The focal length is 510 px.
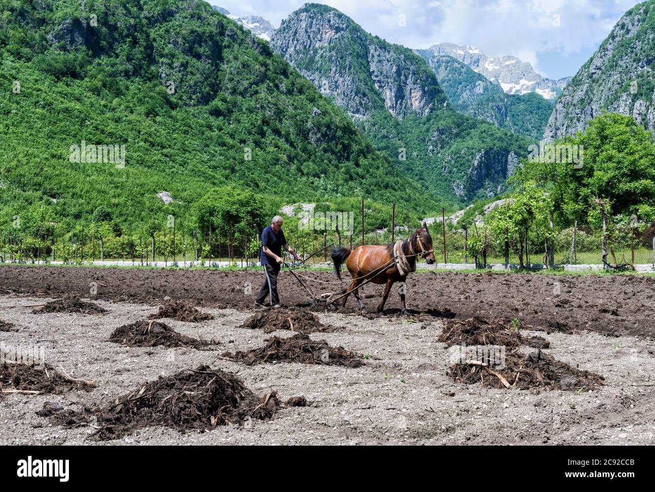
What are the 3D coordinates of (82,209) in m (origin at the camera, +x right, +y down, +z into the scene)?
(-38.26, -5.61, 79.06)

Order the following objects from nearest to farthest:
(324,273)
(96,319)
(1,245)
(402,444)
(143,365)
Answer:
1. (402,444)
2. (143,365)
3. (96,319)
4. (324,273)
5. (1,245)

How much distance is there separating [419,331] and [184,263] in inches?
1109

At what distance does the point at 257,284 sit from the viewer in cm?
2079

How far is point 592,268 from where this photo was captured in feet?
82.4

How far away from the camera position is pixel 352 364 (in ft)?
26.3

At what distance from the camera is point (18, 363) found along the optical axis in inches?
295

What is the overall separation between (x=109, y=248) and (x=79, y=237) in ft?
36.3

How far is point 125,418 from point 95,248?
160 feet

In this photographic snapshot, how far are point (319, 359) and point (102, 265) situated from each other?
3746 centimetres

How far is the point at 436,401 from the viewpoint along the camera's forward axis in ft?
20.6

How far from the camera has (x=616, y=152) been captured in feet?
115

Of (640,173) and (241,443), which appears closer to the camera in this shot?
(241,443)

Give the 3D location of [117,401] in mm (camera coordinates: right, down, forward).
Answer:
(-2450, 1810, 5906)

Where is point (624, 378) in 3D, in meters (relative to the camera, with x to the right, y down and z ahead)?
(4.12, 1.84, 7.06)

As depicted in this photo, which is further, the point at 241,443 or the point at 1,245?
the point at 1,245

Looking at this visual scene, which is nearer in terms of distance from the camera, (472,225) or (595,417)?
(595,417)

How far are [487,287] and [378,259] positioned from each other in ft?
22.0

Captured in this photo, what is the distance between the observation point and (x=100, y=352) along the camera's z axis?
29.6 ft

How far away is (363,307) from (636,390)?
7.24m

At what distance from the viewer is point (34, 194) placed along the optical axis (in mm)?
77784

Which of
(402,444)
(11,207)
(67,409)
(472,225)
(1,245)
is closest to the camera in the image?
(402,444)

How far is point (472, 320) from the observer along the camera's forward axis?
10065 mm
